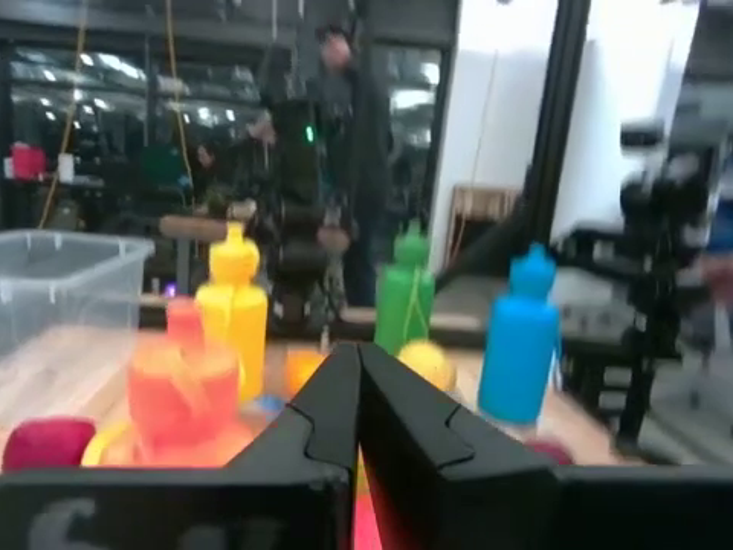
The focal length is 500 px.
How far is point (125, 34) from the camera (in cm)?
431.9
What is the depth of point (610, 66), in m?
4.036
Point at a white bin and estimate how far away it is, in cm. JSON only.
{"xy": [14, 303], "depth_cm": 42.5}
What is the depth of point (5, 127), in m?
4.286
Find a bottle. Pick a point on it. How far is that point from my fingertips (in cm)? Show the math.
Where the fingertips would meet: pixel (363, 366), depth ≈ 11.0 cm
Bottle: pixel (403, 300), depth ≈ 64.2 cm
Forward = object depth − fingertip depth = 64.2 − 11.0 = 53.2 cm
Right of the fingertips ≈ 10.1 cm
Down from the fingertips ≈ 0.7 cm
Straight-line distance = √(forward² + right² + down²) = √(53.2² + 10.1² + 0.7²) = 54.2 cm
